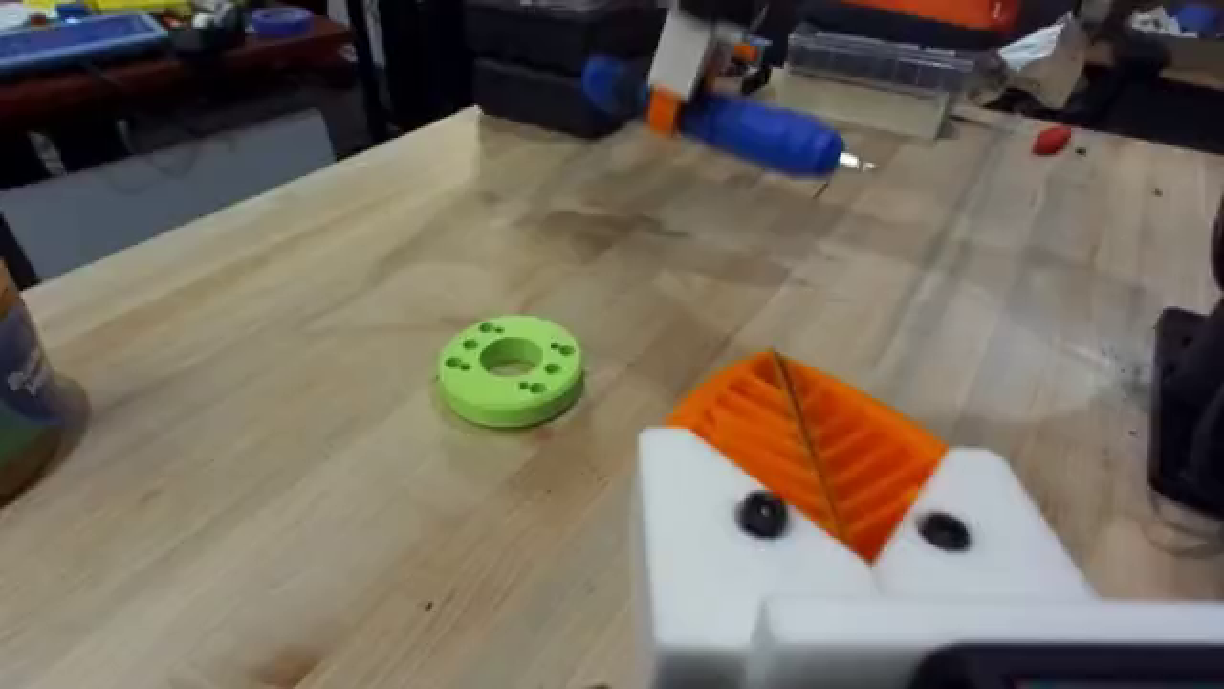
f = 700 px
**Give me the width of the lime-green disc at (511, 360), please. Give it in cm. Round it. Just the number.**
9

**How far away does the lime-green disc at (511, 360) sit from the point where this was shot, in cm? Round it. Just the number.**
45

